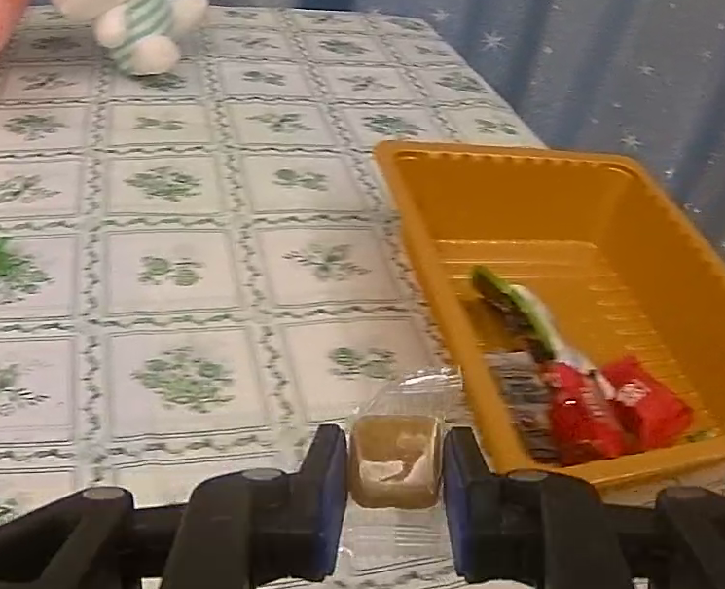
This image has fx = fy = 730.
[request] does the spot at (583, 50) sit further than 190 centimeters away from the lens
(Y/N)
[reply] N
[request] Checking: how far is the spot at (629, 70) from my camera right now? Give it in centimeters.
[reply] 91.5 centimeters
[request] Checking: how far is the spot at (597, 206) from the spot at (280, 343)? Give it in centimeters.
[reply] 26.5 centimeters
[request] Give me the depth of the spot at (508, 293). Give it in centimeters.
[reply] 42.0 centimeters
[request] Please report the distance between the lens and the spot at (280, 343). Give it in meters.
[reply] 0.402 meters
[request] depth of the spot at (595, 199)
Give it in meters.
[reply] 0.515 meters
